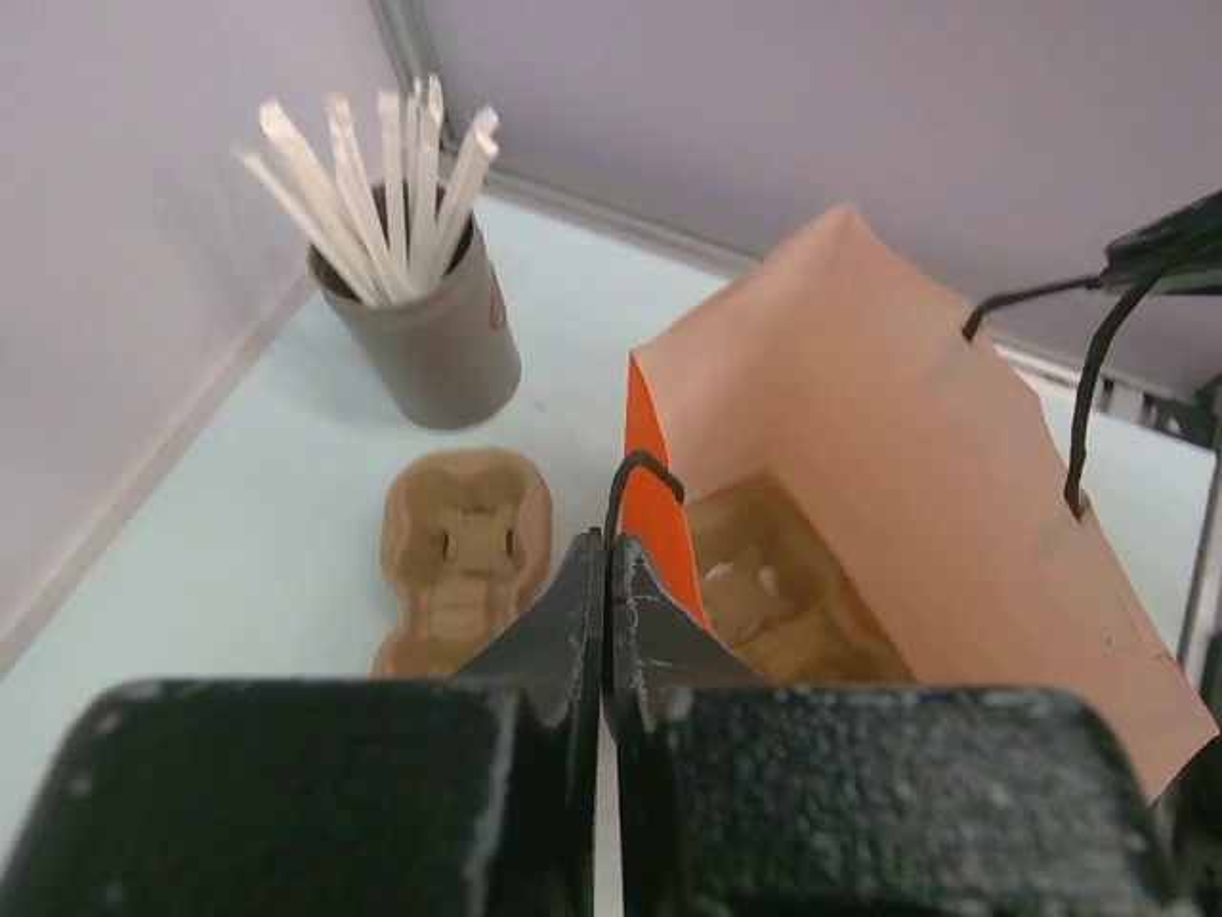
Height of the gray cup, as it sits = 14.5 cm
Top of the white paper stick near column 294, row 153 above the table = 22.4 cm
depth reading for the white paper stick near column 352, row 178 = 45.0 cm
